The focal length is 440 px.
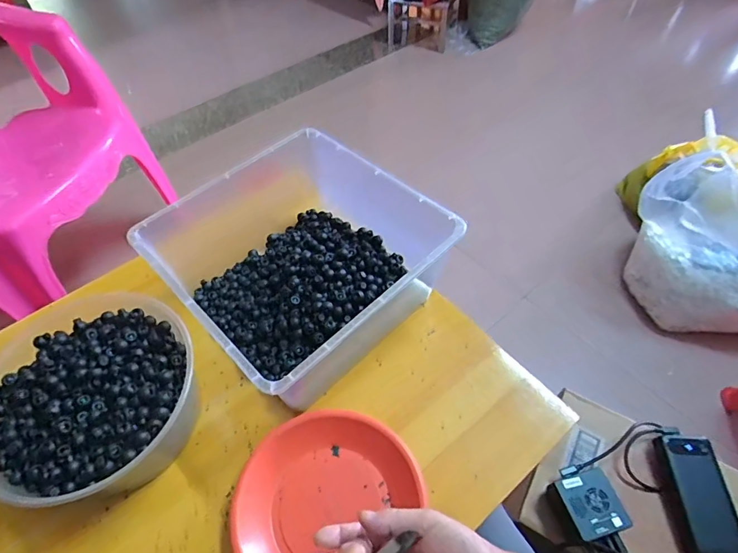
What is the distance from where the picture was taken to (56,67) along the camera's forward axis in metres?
1.00

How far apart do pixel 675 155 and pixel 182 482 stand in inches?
51.93

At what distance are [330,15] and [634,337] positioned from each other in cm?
169.1

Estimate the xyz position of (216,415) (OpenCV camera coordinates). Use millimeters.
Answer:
(-187, 171, 535)

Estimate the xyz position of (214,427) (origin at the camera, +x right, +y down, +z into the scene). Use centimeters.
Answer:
(-18.7, 18.2, 52.7)

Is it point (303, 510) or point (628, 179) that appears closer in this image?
point (303, 510)

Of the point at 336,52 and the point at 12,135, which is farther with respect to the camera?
the point at 336,52

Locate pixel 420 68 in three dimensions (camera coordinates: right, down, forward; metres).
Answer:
(0.218, -0.884, 1.883)

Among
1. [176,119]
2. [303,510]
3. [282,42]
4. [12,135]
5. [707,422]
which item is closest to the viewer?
[303,510]

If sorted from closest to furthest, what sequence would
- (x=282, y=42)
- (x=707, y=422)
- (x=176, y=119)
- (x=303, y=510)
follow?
(x=303, y=510), (x=707, y=422), (x=176, y=119), (x=282, y=42)

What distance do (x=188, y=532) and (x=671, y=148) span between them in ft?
4.38

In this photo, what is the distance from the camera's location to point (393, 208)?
597 millimetres

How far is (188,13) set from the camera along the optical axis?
2363mm

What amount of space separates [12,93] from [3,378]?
2.08 m

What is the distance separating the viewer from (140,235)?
526 millimetres

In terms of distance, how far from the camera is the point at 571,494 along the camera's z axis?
23.33 inches

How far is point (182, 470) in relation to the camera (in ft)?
1.62

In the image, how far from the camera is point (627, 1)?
2.03 m

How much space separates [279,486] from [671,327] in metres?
1.01

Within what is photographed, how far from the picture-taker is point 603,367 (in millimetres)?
1081

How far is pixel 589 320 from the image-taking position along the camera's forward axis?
1.10 m

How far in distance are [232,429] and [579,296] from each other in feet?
3.07
